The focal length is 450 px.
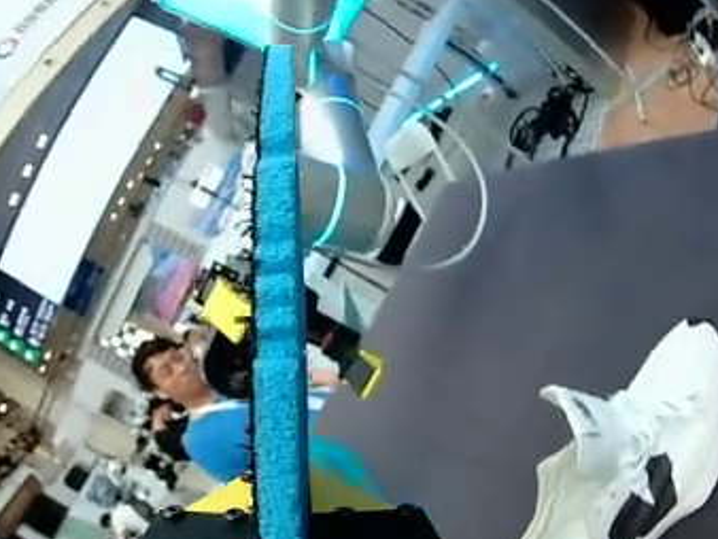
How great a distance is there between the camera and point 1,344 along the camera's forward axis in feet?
18.040

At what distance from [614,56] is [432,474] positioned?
6.755 ft

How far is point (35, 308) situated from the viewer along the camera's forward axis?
5656 millimetres

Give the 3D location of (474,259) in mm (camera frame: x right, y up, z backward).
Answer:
(220, 19, -833)

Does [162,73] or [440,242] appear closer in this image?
[440,242]

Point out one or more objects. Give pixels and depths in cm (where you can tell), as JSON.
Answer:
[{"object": "insole", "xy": [281, 368]}, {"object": "shoe", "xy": [614, 482], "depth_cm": 25.5}]

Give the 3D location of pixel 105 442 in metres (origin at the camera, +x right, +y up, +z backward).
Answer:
(-4.100, -2.853, -6.126)

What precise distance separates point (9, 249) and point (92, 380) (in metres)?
2.510

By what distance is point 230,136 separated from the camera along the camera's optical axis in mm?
6479

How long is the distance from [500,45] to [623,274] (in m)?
2.793

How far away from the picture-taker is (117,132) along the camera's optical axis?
5.649m

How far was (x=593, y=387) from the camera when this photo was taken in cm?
43.7

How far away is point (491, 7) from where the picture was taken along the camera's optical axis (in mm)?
2289

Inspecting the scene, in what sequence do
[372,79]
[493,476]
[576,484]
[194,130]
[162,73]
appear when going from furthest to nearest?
[194,130]
[162,73]
[372,79]
[493,476]
[576,484]

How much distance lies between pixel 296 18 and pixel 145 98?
638.8 cm

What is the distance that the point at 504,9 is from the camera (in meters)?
1.784

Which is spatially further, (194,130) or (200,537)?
(194,130)

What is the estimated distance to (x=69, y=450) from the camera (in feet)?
19.483
